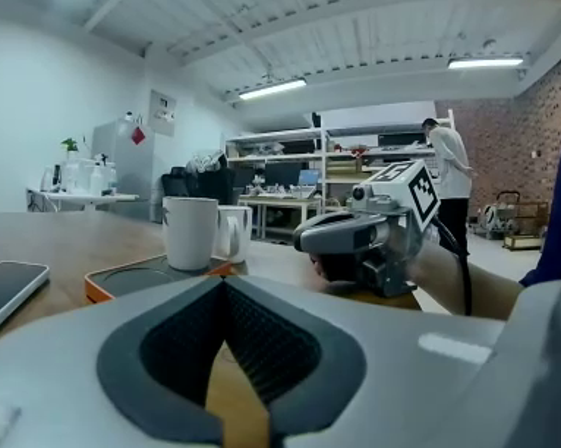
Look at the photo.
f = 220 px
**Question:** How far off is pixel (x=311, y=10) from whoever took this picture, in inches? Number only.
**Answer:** 71.4

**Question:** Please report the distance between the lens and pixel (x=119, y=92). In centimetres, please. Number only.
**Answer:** 191.0

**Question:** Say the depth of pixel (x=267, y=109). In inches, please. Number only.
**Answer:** 164.1

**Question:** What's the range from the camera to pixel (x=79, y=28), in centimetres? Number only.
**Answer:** 117.9

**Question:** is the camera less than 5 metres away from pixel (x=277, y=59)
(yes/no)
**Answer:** Yes.

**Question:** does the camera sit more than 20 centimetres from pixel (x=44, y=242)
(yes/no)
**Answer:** Yes.

